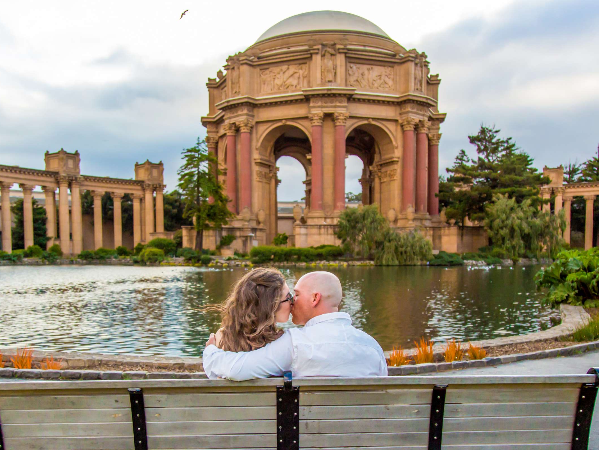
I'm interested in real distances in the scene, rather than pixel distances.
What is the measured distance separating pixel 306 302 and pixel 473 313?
9.19 meters

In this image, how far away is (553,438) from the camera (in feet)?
8.92

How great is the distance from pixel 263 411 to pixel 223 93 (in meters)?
49.7

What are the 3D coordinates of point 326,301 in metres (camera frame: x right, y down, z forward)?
(0.15, 0.44, 2.94)

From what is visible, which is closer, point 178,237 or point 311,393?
point 311,393

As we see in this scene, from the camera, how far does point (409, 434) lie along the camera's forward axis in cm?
265

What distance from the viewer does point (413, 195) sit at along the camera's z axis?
43628 millimetres

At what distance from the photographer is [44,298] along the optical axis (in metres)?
14.5

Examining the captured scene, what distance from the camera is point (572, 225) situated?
60896 mm

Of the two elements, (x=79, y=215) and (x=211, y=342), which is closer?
(x=211, y=342)

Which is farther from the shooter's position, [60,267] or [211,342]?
[60,267]

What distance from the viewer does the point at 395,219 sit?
1711 inches

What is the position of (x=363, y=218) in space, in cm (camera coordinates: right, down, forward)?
(412, -43, 3314)

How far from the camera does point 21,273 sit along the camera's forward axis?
2648 centimetres

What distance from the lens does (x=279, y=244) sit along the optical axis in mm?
39964

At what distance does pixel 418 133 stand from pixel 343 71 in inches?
351

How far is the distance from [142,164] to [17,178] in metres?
13.6

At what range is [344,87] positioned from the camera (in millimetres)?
41388

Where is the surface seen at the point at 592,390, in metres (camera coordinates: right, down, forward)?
(1.48, 0.84, 2.60)

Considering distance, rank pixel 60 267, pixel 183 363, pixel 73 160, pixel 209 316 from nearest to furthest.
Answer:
pixel 183 363 < pixel 209 316 < pixel 60 267 < pixel 73 160

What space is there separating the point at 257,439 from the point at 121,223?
57.9m

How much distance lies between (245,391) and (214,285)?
621 inches

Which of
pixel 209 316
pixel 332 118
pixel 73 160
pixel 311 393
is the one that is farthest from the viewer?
pixel 73 160
